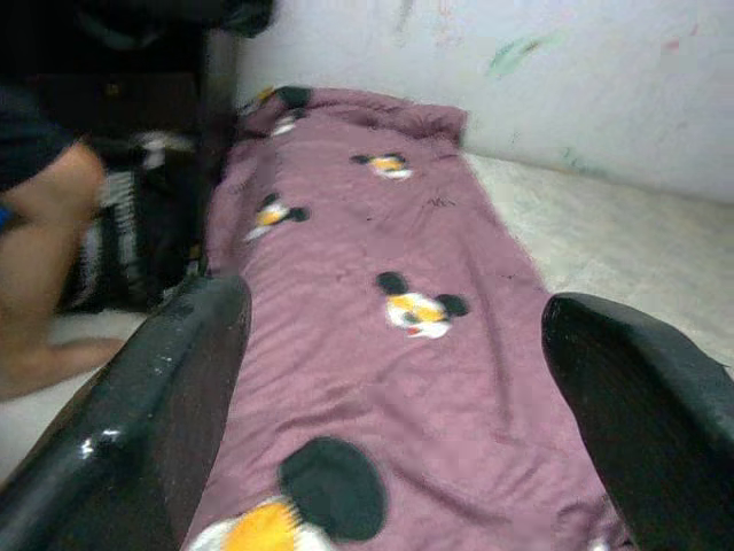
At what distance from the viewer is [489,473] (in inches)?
18.90

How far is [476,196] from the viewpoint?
1036mm

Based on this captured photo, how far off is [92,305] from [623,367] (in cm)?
118.4

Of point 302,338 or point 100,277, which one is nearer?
point 302,338

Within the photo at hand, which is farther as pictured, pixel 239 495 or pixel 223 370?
pixel 239 495

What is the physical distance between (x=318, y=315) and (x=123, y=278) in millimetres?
621

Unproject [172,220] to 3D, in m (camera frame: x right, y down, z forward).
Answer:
(-0.456, -0.132, 1.077)

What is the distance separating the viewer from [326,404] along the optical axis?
0.499 m

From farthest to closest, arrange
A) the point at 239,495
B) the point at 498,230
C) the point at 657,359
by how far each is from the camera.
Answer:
the point at 498,230 > the point at 239,495 > the point at 657,359

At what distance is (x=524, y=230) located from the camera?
102.5 centimetres

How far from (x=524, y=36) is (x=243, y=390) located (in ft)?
3.911

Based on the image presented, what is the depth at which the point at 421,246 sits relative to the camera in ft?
2.706

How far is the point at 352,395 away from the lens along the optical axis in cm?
51.3

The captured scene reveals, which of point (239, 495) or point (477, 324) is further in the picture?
point (477, 324)

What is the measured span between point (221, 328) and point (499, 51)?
1377 mm

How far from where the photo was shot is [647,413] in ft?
0.219

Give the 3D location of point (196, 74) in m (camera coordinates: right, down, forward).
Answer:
(-0.333, -0.395, 0.893)

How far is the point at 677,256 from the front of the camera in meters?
1.099

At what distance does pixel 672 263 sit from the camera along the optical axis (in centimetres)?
105.7

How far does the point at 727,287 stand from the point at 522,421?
2.644 ft

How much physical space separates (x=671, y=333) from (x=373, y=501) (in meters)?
0.417

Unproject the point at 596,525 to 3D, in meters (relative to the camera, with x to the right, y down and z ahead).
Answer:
(0.215, 0.232, 0.432)

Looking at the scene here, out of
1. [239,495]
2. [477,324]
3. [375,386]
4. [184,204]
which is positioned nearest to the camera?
[239,495]
